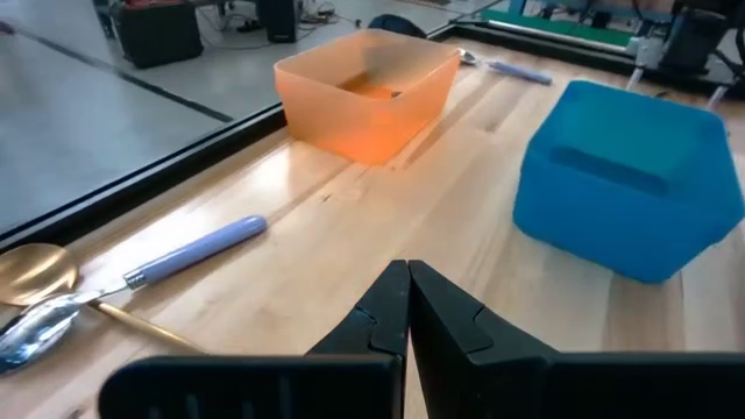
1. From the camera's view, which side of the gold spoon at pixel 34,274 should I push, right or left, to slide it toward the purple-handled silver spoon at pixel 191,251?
left
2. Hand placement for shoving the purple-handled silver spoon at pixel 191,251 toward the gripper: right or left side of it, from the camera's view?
left
